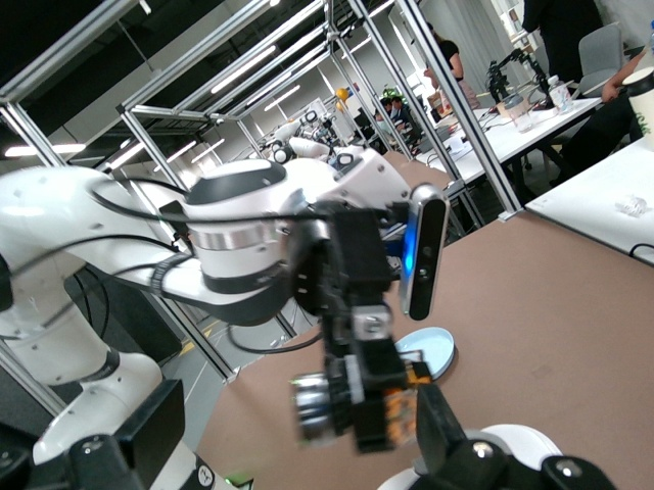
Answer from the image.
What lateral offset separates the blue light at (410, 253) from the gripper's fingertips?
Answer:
8.1 cm right.
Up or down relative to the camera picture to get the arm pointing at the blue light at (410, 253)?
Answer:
Up.
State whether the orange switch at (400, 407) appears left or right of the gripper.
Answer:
Right.
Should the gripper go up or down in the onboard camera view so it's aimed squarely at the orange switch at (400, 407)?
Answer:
Down.
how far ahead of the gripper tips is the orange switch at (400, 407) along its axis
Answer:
10.1 cm.
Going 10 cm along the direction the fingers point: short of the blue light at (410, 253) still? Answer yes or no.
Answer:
Yes.
